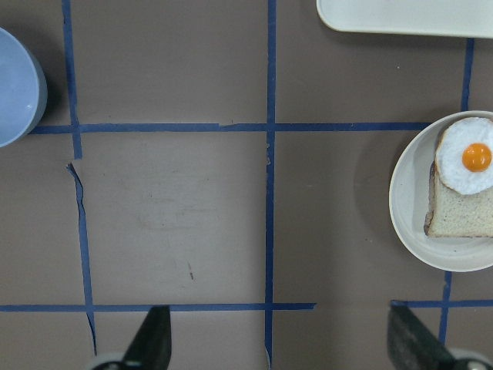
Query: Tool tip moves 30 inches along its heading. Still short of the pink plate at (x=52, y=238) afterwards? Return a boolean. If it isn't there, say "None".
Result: None
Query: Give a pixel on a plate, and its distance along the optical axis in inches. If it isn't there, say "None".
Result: (x=404, y=200), 18 inches
